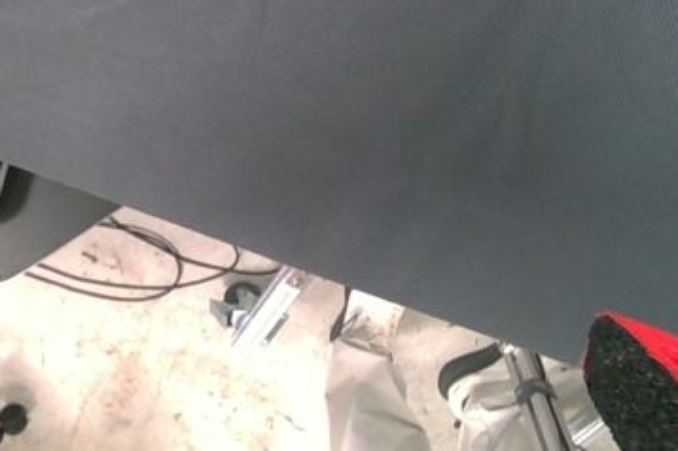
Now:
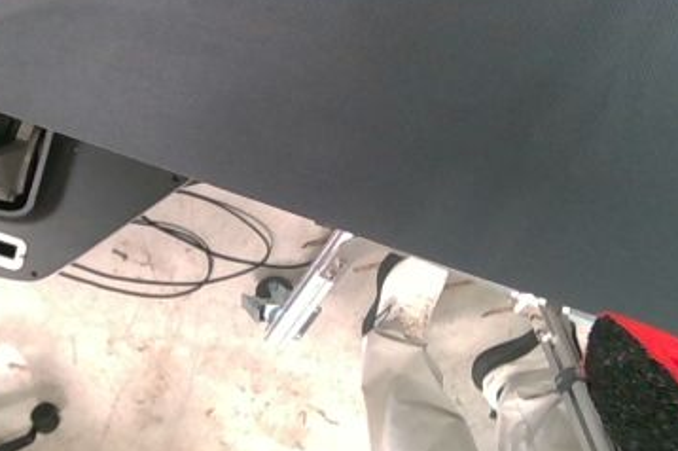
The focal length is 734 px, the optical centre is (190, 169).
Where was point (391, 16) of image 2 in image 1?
[281, 39]
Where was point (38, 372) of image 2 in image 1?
[7, 373]
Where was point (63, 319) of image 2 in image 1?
[32, 320]
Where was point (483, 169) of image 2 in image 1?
[380, 192]
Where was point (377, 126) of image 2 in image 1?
[273, 147]
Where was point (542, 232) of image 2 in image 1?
[440, 255]
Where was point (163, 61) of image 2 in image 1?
[59, 78]
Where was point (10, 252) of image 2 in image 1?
out of view
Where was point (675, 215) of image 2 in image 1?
[569, 242]
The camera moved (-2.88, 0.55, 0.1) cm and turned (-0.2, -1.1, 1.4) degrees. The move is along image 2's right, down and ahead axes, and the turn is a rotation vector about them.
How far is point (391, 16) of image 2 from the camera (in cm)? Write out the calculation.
In image 1: (281, 39)
Lens distortion: small
With the camera's turn undone = (281, 39) rotated by (0.2, 1.1, -1.4) degrees = (292, 34)
Parallax in x = 292 - 391 = -99 px
Pixels from centre = 292 - 190 = 102 px
Depth = (focal length · move right - pixels from centre · move ahead) / parallax = (734 · (-2.88) - 102 · 0.1) / (-99) = (-2113.92 - 10.2) / (-99) = -2124.12 / (-99) = 21.5 cm
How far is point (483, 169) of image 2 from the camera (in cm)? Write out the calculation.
In image 1: (380, 192)
Lens distortion: small
With the camera's turn undone = (380, 192) rotated by (0.2, 1.1, -1.4) degrees = (396, 185)
Parallax in x = 396 - 483 = -87 px
Pixels from centre = 396 - 190 = 206 px
Depth = (focal length · move right - pixels from centre · move ahead) / parallax = (734 · (-2.88) - 206 · 0.1) / (-87) = (-2113.92 - 20.6) / (-87) = -2134.52 / (-87) = 24.5 cm
